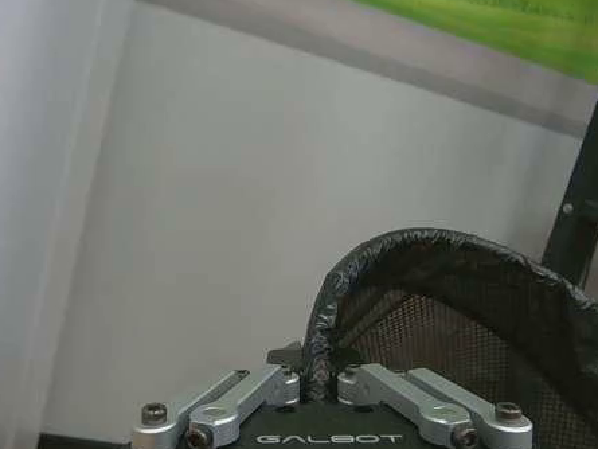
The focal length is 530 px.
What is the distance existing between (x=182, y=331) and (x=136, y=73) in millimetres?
367

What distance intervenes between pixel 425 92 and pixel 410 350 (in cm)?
57.0

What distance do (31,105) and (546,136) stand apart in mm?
790

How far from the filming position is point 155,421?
140 mm

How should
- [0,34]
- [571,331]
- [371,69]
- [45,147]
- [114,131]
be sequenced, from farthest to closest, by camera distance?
[371,69] → [114,131] → [571,331] → [45,147] → [0,34]

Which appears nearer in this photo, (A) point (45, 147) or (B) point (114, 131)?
(A) point (45, 147)

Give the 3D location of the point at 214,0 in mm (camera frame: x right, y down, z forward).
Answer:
(-112, -296, 701)

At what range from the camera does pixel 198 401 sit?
157 millimetres

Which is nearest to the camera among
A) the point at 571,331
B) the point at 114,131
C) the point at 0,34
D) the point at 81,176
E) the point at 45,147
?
the point at 0,34

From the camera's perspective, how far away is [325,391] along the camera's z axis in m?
0.195

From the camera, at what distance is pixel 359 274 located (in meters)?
0.241

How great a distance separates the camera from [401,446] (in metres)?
0.140

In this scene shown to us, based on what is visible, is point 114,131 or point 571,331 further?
point 114,131

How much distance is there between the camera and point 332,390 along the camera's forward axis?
19.6cm

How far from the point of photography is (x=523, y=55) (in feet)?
2.634

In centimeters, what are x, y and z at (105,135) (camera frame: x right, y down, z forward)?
(-25.5, -11.8, 69.3)

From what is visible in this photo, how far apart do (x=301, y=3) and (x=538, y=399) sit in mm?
600

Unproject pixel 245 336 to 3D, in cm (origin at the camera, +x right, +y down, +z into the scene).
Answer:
(-8.1, 16.9, 79.2)

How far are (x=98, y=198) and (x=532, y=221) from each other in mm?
663

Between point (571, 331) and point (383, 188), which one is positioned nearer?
point (571, 331)

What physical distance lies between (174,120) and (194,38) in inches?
4.37

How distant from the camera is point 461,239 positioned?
274 millimetres

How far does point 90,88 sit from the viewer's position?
0.397 meters
